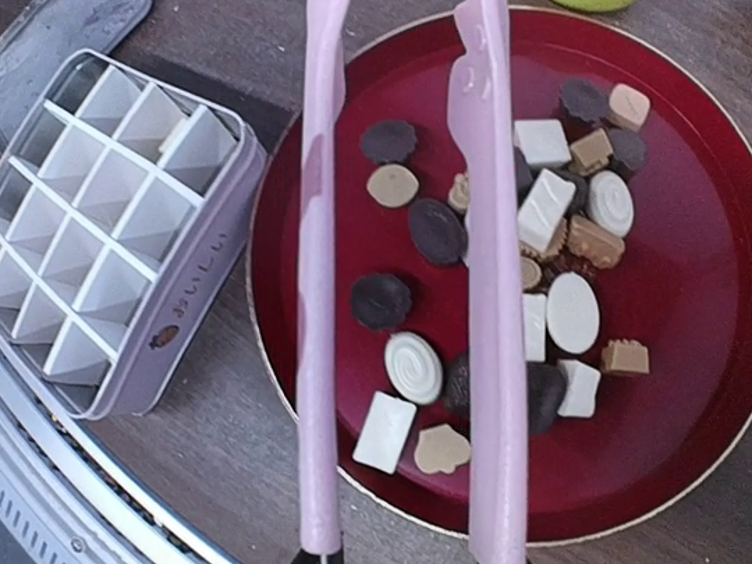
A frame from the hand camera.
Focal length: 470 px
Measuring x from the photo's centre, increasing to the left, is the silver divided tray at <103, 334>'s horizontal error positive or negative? Positive.
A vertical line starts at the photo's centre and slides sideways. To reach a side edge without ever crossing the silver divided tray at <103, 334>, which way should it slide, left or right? Right.
